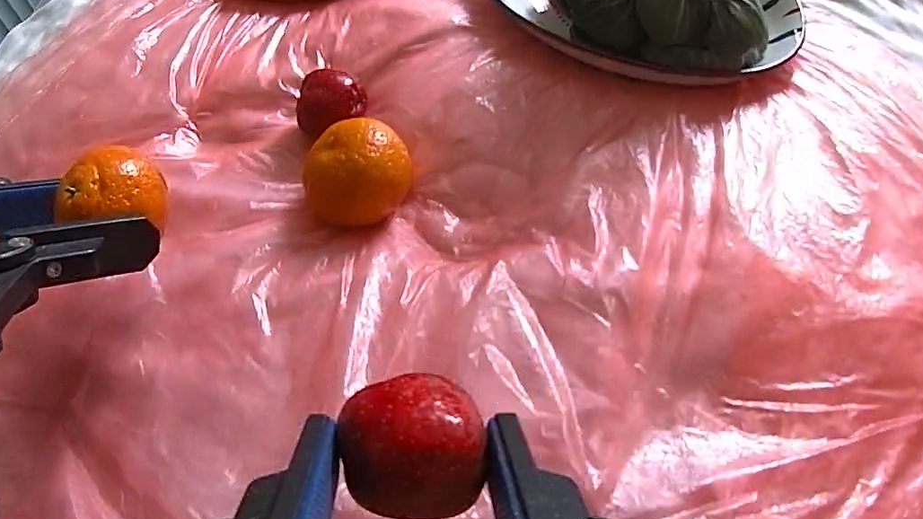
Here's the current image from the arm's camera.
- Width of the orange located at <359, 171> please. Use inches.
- 1.7 in
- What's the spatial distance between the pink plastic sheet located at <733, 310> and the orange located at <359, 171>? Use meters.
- 0.144 m
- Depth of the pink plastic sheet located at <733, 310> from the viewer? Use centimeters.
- 16.5 cm
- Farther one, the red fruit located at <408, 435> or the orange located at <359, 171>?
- The orange
